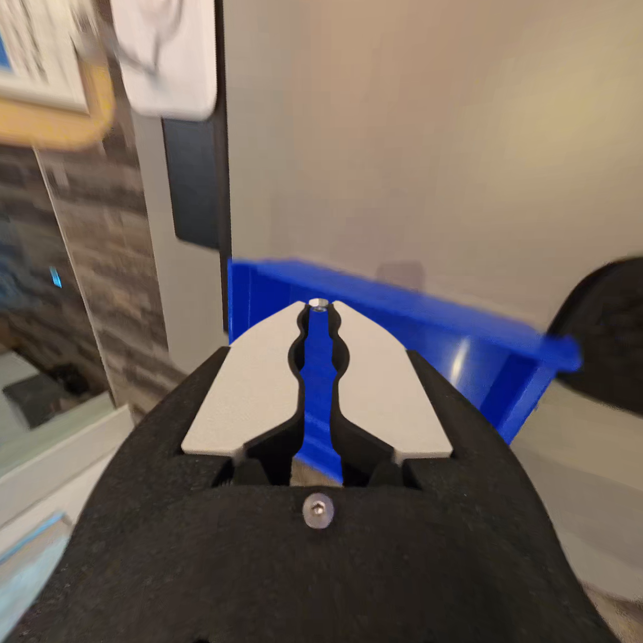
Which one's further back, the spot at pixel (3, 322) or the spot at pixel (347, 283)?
spot at pixel (3, 322)
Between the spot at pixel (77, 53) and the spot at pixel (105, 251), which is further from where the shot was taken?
spot at pixel (105, 251)
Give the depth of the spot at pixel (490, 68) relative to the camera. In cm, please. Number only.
20
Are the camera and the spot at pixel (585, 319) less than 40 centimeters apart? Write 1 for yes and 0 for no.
1
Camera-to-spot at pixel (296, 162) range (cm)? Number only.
30
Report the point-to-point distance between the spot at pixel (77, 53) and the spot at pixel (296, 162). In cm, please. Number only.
19
